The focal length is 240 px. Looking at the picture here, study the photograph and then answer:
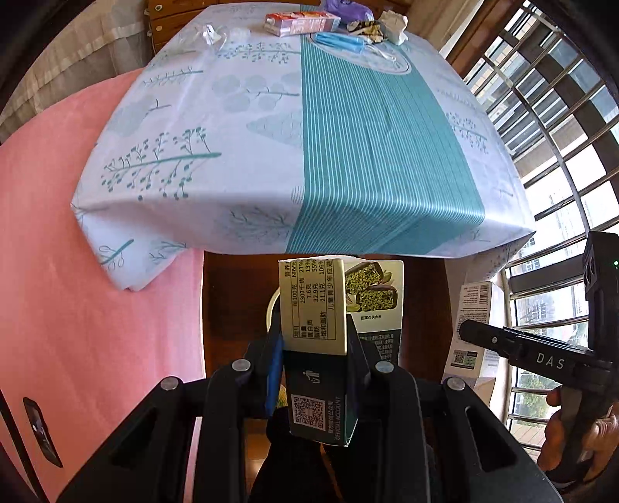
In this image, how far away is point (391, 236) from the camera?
0.278 meters

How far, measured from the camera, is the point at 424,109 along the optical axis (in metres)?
0.269

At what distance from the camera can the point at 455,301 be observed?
820 mm

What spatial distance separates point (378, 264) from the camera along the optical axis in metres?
0.137

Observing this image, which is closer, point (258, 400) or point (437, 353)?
point (258, 400)

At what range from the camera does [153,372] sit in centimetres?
26.0

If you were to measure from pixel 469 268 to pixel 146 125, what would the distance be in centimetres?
61.7

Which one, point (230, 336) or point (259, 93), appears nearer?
point (259, 93)

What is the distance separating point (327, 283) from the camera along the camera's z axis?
95 mm

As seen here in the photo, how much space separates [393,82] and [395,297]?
336 millimetres

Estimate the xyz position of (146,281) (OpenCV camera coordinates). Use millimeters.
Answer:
(-221, 27, 269)

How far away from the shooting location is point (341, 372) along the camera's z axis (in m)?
0.090

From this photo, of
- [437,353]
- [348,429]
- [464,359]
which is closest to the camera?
[348,429]

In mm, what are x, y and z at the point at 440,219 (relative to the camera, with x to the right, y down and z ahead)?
(146, -47, 232)

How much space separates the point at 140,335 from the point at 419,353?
961 mm

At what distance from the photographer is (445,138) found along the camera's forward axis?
0.259 meters

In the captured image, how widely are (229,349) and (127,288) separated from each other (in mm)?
541

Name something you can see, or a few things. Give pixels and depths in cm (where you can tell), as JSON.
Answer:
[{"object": "worktop", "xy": [348, 135], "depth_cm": 21.9}, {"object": "red drink carton", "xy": [302, 21]}, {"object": "green snack box", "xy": [315, 309], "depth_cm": 9.7}, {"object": "clear plastic bottle", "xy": [212, 33]}]
